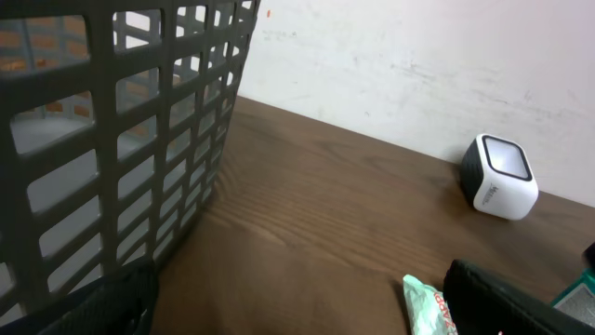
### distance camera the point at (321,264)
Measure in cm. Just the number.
31

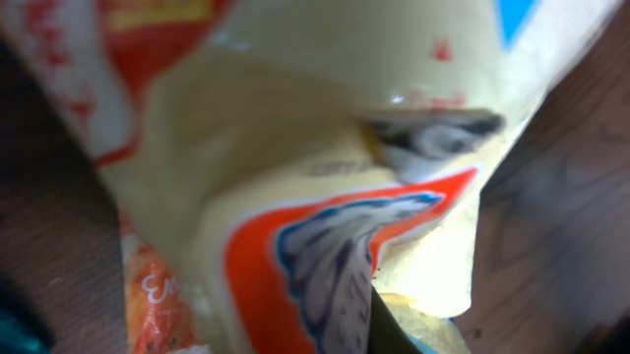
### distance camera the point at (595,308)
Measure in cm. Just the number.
30

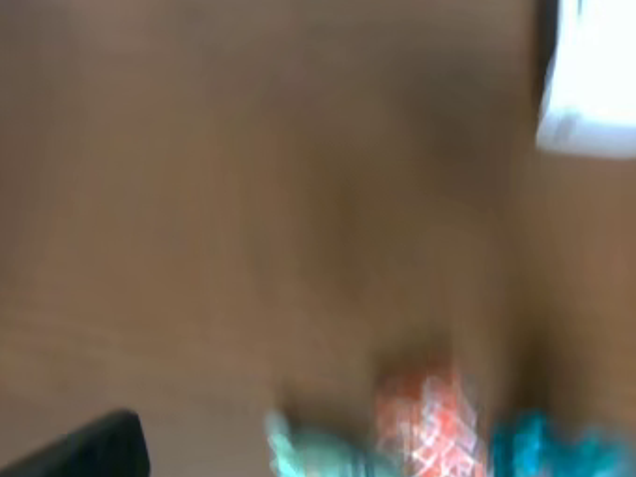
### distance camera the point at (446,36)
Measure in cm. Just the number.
38

